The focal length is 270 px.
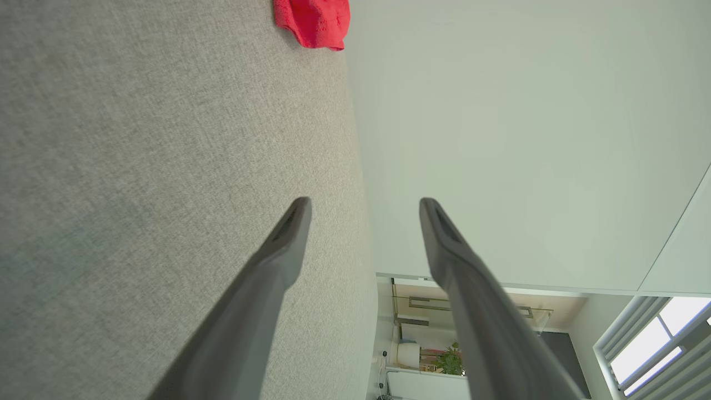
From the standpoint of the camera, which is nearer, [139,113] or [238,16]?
[139,113]

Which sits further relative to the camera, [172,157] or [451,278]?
[172,157]

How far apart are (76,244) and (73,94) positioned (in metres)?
0.052

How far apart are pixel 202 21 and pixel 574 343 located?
462.6 cm

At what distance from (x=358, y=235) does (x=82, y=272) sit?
35.1cm

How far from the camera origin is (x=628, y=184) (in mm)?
678

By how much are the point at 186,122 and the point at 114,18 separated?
0.148ft

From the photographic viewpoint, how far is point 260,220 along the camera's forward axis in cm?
17.9

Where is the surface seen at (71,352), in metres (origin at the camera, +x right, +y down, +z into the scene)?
(-0.107, 0.061, 0.095)

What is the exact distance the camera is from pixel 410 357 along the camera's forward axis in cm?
407.7

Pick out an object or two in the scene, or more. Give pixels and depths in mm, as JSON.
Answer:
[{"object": "garment", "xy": [314, 23], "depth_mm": 191}]

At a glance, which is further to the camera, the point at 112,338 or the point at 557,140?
the point at 557,140

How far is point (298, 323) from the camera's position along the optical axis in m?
0.241

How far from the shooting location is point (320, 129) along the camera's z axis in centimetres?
25.6

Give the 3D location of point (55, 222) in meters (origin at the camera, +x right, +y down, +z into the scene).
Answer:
(-0.101, 0.010, 0.086)

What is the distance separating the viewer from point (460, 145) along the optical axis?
728mm

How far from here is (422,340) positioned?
166.76 inches

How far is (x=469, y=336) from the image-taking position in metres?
0.061
